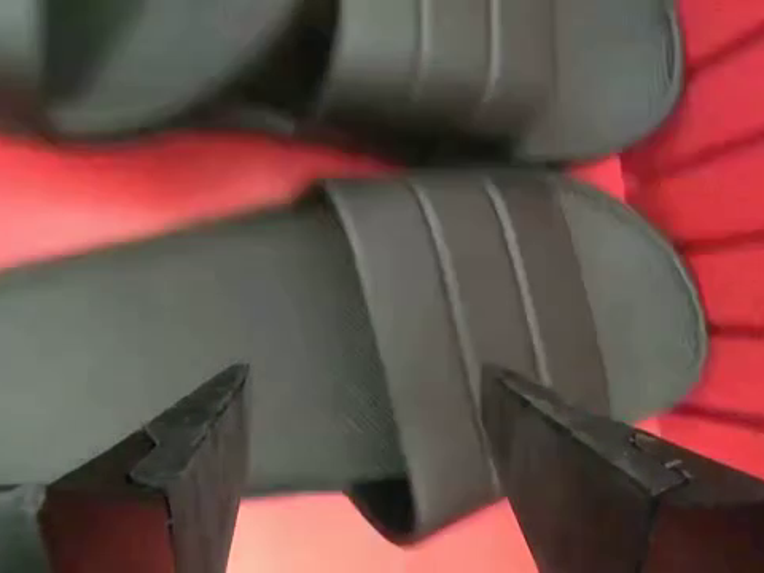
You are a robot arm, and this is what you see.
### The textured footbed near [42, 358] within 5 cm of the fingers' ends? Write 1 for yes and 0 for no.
0

